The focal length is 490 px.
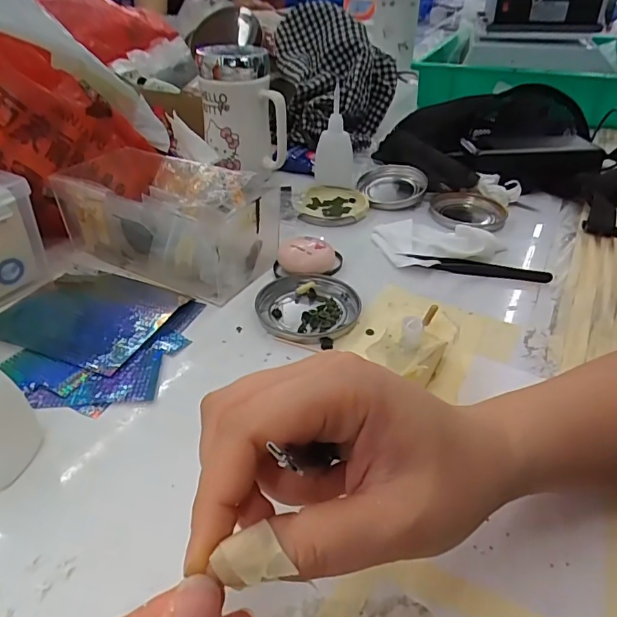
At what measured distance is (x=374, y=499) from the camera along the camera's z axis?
15.3 cm

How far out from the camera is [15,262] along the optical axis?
0.379 m

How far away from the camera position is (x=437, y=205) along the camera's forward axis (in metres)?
0.540

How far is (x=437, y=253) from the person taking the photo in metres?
0.442

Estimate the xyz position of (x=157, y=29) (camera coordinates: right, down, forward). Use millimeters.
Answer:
(-244, -452, 793)

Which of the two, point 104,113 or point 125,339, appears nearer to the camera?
point 125,339

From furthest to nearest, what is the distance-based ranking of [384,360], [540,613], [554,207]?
[554,207], [384,360], [540,613]

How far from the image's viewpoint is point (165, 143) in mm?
510

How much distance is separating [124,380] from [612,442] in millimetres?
274

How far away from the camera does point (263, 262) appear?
1.453 feet

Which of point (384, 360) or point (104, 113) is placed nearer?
point (384, 360)

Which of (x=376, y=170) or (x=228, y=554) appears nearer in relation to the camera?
(x=228, y=554)

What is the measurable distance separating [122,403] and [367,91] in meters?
0.553

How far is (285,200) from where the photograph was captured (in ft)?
1.718

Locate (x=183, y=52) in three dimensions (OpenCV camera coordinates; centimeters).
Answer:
(-19.1, -38.9, 74.6)

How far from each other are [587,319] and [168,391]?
0.316 meters

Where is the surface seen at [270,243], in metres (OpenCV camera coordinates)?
(-0.034, -0.058, 0.437)

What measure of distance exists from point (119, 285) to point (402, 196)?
346 mm

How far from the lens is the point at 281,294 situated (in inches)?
15.72

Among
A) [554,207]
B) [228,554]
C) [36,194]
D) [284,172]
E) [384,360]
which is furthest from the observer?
[284,172]

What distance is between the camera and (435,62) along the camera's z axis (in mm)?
835

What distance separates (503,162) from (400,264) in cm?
23.1

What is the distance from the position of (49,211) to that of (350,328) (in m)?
0.284
